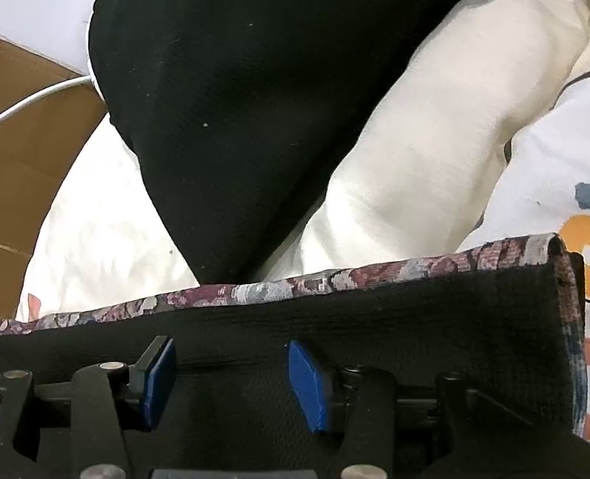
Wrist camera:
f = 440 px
How much more remote from the camera is the spot at (488, 203) than the spot at (151, 397) in meters? -> 0.038 metres
Is the spot at (163, 40) more distant from the camera than 0.086 metres? (yes/no) -> yes
Determine whether the spot at (424, 103) or the spot at (79, 273) is closer to the camera. -> the spot at (424, 103)
Which one is more distant from the lens: the spot at (334, 133) or the spot at (127, 280)? -> the spot at (127, 280)
The spot at (488, 203) from the spot at (79, 273), distance in meters? -> 0.308 metres
What distance is there between the spot at (151, 397) and the spot at (334, 133) in meters? -> 0.116 metres
